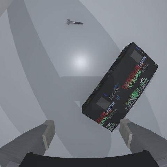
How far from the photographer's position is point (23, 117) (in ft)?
0.676

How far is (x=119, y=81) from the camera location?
0.540ft

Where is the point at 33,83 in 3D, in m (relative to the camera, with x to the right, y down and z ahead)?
(-0.093, 0.001, 0.199)

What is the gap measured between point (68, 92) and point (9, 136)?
0.187 metres

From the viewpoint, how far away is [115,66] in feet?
0.537

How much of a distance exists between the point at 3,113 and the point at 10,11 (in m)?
0.229

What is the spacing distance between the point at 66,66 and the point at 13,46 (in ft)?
0.399

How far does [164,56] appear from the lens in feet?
0.643

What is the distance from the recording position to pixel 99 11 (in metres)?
0.186

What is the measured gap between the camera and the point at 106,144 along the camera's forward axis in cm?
21.4

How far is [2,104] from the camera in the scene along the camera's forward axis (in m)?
0.203

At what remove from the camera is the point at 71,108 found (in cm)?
20.5

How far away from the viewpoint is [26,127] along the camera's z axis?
0.684ft

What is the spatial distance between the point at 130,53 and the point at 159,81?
0.343ft

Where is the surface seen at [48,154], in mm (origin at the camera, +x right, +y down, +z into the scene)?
(-80, 162, 216)

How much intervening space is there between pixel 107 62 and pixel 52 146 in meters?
0.205

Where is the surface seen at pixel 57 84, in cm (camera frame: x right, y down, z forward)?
(-4.6, 0.2, 20.0)
